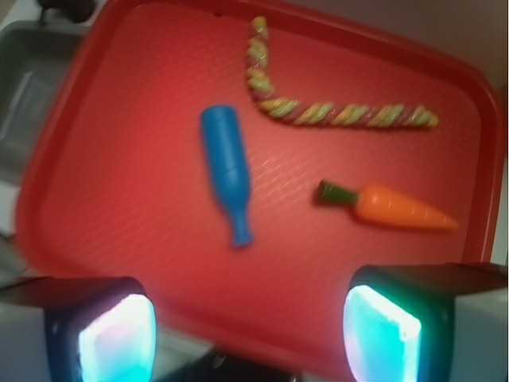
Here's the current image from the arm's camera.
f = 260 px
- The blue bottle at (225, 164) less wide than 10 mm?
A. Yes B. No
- B
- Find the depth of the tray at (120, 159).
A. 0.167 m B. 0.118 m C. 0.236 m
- C
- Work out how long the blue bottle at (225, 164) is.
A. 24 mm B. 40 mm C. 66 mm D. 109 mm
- D
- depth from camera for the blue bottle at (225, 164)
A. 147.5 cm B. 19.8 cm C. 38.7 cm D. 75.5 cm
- B
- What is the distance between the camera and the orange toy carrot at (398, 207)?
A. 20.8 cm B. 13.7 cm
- A
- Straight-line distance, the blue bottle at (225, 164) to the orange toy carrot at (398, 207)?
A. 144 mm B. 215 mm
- A
